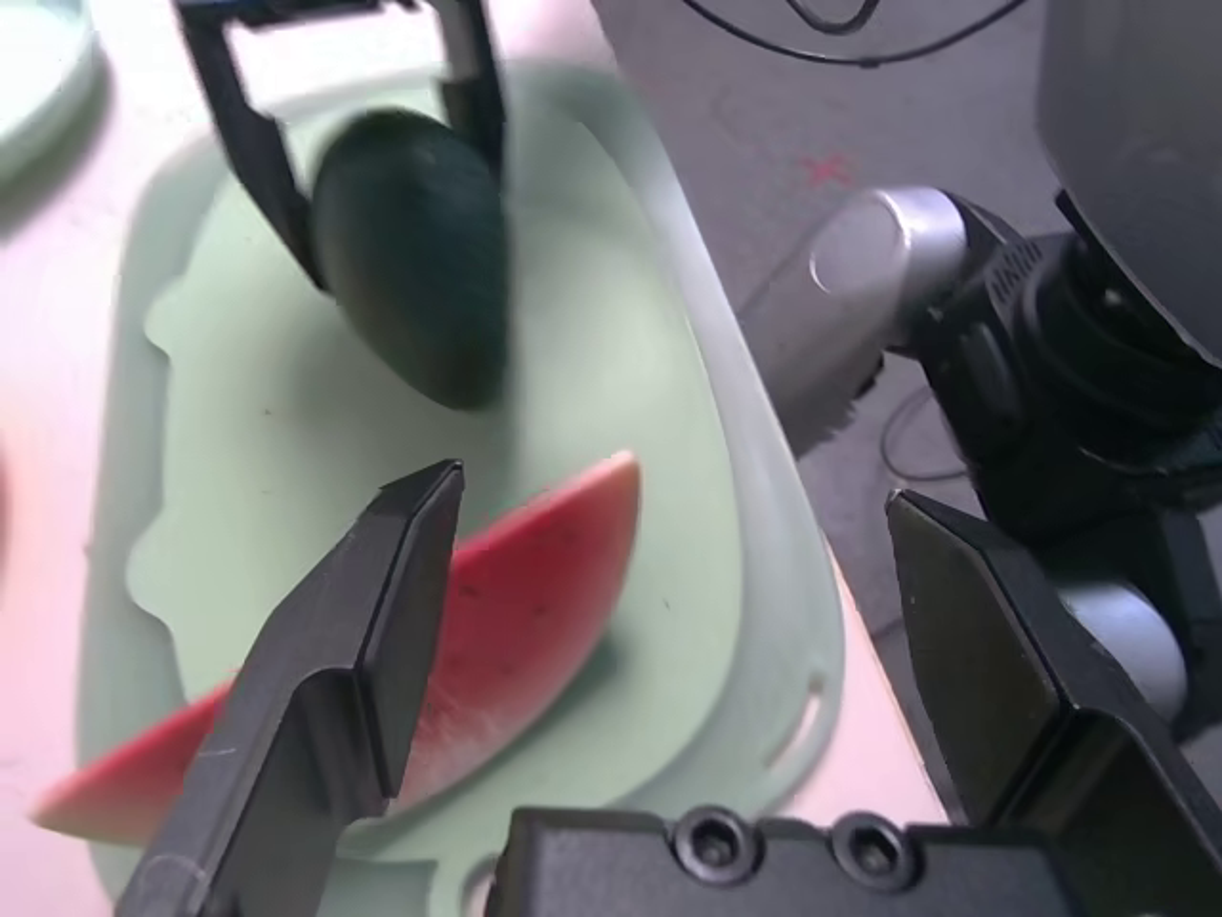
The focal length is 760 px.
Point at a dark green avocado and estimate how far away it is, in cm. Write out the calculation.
Location: (409, 211)
Edges: (410, 111), (410, 383)
Size in pixels = 383 - 111 = 272 px
Actual size ≈ 8.0 cm
Depth = focal length · actual size / size in pixels = 760 · 8.0 / 272 = 22.4 cm
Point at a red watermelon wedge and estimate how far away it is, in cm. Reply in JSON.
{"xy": [537, 581], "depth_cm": 15.2}
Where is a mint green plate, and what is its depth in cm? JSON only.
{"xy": [680, 715], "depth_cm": 20.3}
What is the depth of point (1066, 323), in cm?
37.5
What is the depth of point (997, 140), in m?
1.342
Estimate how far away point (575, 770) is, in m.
0.195
